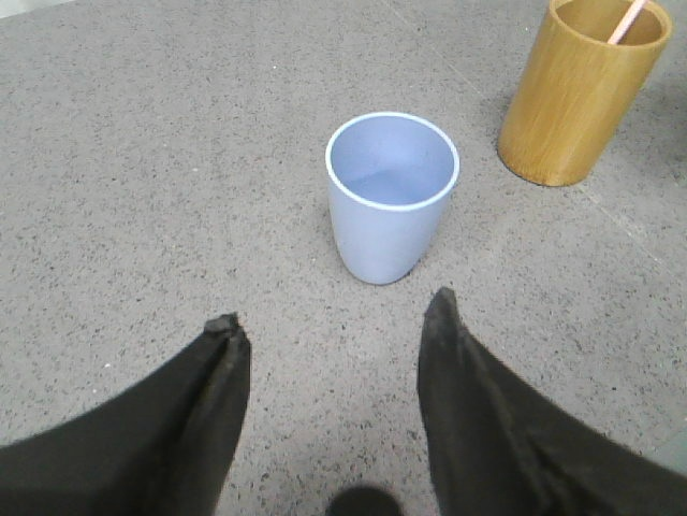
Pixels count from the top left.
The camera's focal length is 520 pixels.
the spot at column 12, row 413 range from camera: 12.6 inches.
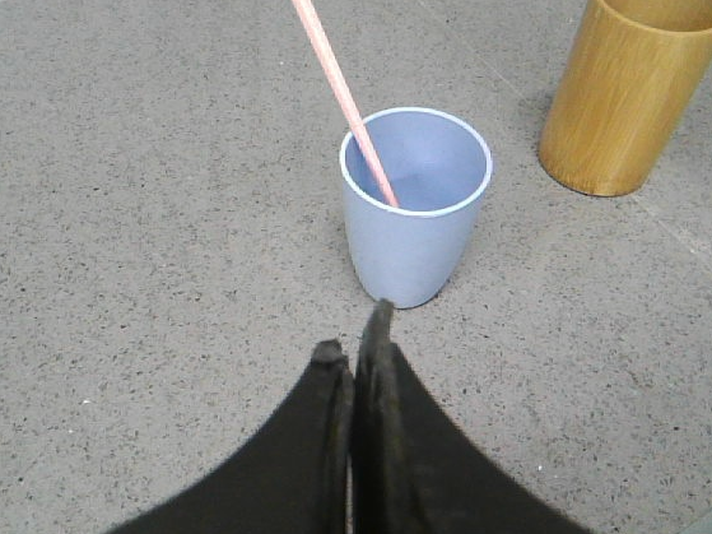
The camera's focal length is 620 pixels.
the spot at column 270, row 193 range from camera: 17.5 inches.
